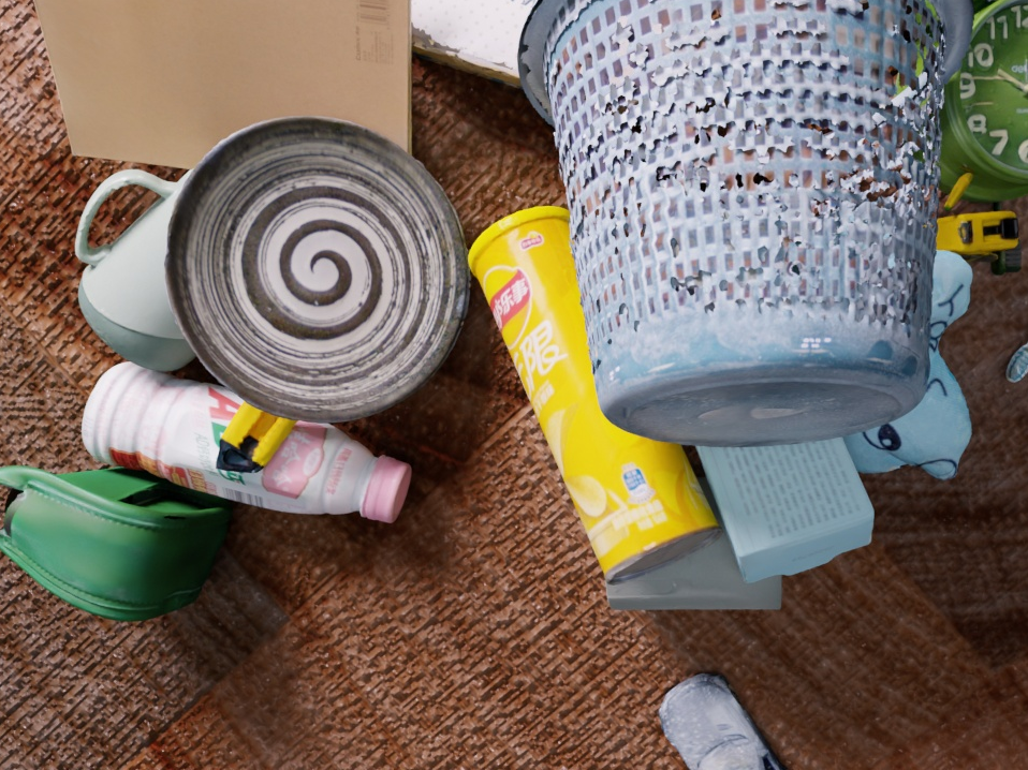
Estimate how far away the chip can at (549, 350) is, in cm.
56.2
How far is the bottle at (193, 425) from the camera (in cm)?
62.6
